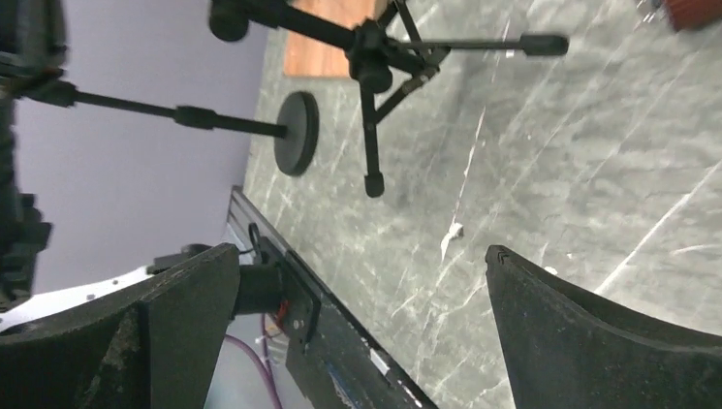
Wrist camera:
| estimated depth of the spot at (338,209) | 0.453 m |
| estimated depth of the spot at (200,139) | 0.725 m |
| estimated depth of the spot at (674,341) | 0.063 m |
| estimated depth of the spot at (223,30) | 0.231 m |
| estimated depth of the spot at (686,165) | 0.183 m |
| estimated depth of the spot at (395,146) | 0.372 m |
